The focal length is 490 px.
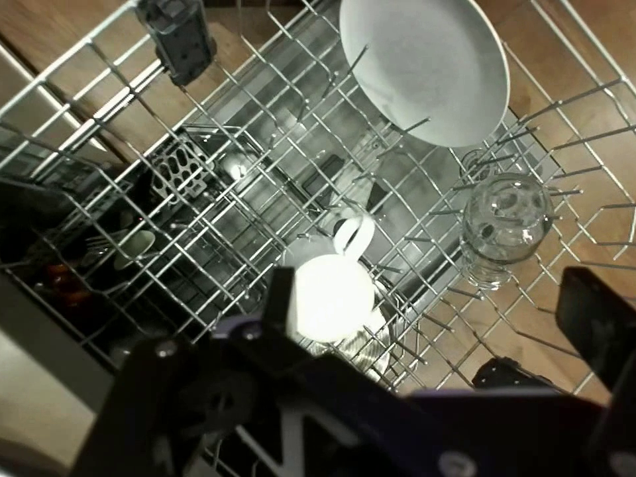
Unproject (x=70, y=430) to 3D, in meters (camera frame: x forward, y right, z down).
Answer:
(0.253, -0.126, 0.098)

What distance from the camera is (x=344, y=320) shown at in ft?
1.435

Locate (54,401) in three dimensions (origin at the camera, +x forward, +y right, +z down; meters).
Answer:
(0.252, -0.133, 0.083)

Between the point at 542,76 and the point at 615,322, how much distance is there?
129.3cm

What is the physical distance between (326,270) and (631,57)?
1275mm

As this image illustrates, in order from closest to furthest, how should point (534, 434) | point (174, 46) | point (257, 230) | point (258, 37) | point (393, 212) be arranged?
point (534, 434) → point (174, 46) → point (393, 212) → point (257, 230) → point (258, 37)

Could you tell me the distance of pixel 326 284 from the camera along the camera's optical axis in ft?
1.415

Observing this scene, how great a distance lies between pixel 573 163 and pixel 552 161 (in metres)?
0.242

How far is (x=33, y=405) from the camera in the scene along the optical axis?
25.0 cm

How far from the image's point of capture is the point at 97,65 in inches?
42.90

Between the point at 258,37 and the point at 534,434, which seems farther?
the point at 258,37

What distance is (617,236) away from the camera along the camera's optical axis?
4.155ft

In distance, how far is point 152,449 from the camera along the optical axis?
0.082 metres

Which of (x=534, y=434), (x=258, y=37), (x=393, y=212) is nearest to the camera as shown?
(x=534, y=434)

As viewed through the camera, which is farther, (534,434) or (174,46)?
(174,46)

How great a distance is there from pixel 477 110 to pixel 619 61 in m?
1.076

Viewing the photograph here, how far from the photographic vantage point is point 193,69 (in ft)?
1.652

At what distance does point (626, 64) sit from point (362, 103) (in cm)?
106.3

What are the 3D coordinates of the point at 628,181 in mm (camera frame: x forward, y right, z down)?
(1274, 836, -154)

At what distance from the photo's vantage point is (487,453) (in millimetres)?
73

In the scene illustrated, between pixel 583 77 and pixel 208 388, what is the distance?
1.419m

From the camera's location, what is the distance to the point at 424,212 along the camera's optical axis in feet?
1.877

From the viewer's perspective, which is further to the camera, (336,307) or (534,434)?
(336,307)
